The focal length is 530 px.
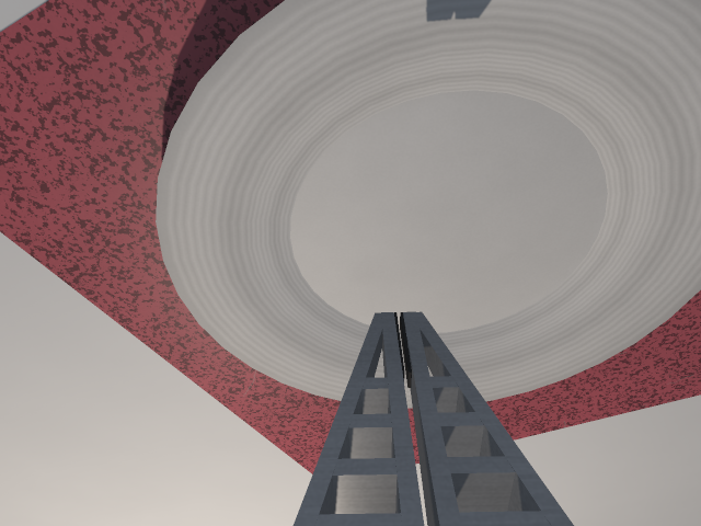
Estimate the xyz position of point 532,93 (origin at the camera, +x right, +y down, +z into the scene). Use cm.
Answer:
(5.3, -4.9, 15.1)

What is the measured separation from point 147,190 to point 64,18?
56mm

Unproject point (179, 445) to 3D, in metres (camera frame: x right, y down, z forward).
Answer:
(-0.098, 0.105, 0.301)

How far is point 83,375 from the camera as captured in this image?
0.250 metres

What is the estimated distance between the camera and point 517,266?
202 millimetres

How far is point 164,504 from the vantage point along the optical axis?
0.358 m

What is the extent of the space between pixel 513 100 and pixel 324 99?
0.182ft

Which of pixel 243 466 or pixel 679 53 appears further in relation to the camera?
pixel 243 466

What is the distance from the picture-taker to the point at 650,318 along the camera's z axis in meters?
0.209

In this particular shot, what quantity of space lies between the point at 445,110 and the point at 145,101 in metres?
0.088

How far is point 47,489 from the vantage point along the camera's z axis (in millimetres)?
336

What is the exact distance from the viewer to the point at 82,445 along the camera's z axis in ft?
0.977

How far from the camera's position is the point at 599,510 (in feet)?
1.278

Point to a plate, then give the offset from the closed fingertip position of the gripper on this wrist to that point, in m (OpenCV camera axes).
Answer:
(440, 184), offset (0.018, -0.040, 0.048)

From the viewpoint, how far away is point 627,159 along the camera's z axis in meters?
0.166

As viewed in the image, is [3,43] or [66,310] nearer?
[3,43]

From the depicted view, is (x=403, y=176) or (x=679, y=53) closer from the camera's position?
(x=679, y=53)
